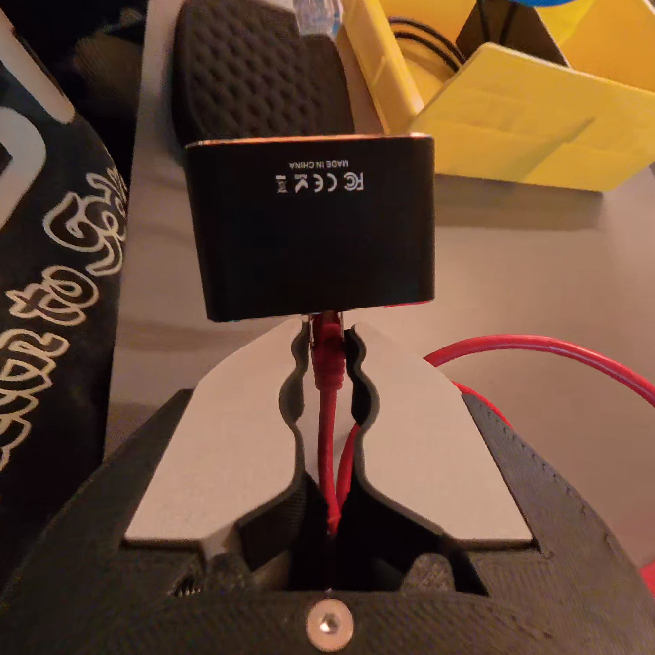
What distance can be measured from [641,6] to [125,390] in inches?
22.08

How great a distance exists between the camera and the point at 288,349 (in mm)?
110

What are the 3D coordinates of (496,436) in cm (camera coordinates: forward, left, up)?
(8.1, -3.5, -2.3)

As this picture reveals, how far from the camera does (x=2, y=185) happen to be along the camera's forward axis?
18.4cm

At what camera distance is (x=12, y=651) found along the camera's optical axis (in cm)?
4.8

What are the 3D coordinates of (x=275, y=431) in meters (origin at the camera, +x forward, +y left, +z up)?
(0.082, 0.011, -0.023)

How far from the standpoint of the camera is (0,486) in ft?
0.494

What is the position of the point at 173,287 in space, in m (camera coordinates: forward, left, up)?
(0.217, 0.083, 0.020)

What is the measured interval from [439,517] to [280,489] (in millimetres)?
28

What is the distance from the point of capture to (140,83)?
0.894 feet

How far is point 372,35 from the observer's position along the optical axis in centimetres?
31.1

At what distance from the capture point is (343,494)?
17.5 cm

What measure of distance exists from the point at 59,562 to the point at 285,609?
0.119ft

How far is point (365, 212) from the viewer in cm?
12.5

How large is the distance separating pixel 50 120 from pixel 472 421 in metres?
0.230

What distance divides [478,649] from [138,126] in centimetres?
29.8

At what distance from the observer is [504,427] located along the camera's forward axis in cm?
8.4
